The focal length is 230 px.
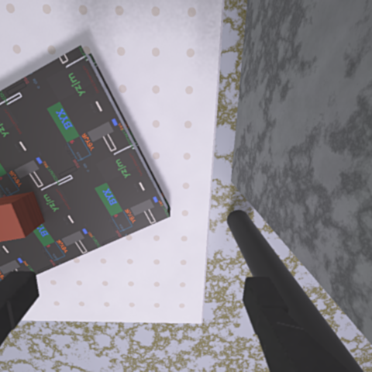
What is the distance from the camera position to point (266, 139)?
0.556 meters

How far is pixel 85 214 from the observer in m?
0.193

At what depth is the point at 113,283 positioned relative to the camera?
0.786 feet

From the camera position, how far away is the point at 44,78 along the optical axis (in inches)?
6.38

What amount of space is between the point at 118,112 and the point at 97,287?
7.07 inches

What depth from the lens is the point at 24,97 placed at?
16.5 cm

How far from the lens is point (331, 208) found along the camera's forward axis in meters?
0.328

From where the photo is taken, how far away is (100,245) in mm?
202

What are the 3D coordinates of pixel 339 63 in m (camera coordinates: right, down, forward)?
(0.204, -0.164, 0.317)

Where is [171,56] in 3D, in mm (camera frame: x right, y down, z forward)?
(-12, -102, 181)

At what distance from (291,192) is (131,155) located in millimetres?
351

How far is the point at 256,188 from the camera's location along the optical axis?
0.622 meters

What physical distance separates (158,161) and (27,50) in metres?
0.134

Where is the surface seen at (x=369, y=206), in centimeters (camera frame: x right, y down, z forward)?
(20.4, 2.3, 26.7)

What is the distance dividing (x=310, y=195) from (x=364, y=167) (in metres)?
0.111

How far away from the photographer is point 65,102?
0.549ft
